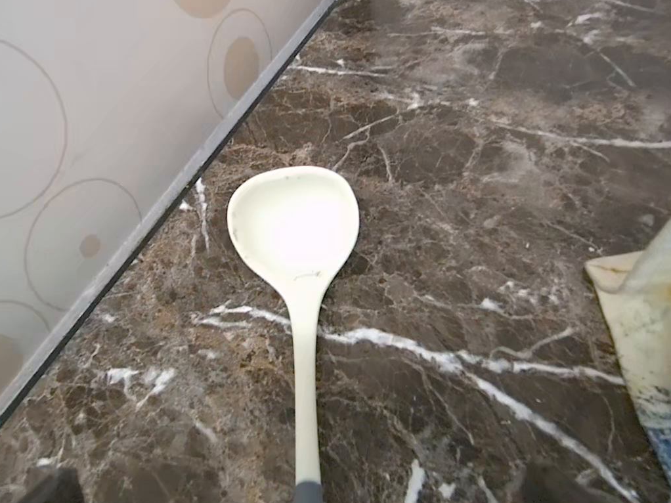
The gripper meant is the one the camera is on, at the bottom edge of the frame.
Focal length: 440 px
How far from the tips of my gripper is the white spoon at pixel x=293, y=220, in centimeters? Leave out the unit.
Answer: 18.6
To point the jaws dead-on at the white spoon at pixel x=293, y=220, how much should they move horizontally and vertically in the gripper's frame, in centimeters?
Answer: 0.5 left, 2.3 down
